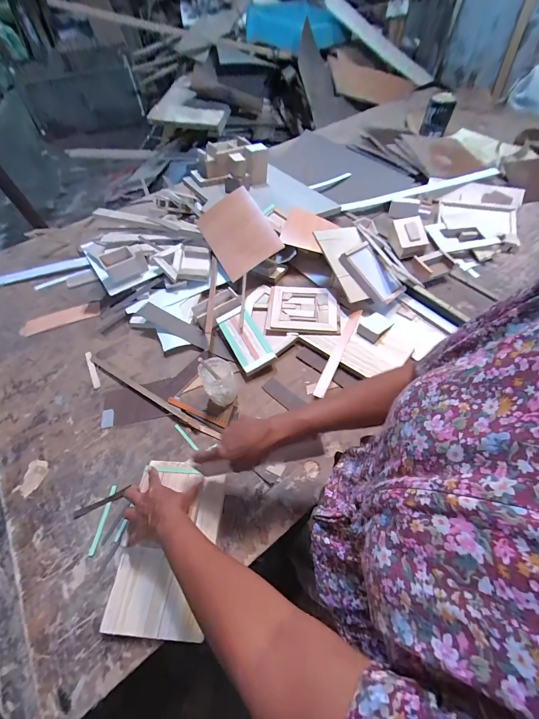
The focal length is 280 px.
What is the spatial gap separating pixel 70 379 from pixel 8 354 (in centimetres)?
19.3

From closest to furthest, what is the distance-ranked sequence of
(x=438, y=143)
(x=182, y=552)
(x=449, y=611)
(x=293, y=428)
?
(x=449, y=611) → (x=182, y=552) → (x=293, y=428) → (x=438, y=143)

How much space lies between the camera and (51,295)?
2.702 feet

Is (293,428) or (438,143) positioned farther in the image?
(438,143)

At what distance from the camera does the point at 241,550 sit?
458mm

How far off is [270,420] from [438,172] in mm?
1259

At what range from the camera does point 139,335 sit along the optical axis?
2.363ft

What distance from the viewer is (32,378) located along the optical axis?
65.8cm

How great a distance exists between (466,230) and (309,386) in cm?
69.0

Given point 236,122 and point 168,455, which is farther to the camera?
point 236,122

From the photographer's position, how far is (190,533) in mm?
329

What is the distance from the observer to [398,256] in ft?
2.655

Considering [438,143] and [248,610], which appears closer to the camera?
[248,610]

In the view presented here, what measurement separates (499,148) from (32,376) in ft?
5.793

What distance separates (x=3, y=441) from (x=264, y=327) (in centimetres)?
59.2

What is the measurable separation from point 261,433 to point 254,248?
0.587 meters

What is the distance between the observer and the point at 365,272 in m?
0.704

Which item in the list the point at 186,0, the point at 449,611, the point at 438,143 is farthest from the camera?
the point at 186,0

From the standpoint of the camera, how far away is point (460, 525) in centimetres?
17.0

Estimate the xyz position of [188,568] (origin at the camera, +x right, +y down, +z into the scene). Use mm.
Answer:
(-82, 213, 288)

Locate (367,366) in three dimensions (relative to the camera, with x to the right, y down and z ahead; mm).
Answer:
(211, 14, 613)

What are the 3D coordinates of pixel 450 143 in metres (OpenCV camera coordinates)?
(0.739, -0.881, 1.154)

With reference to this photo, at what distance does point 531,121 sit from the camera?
1350 mm
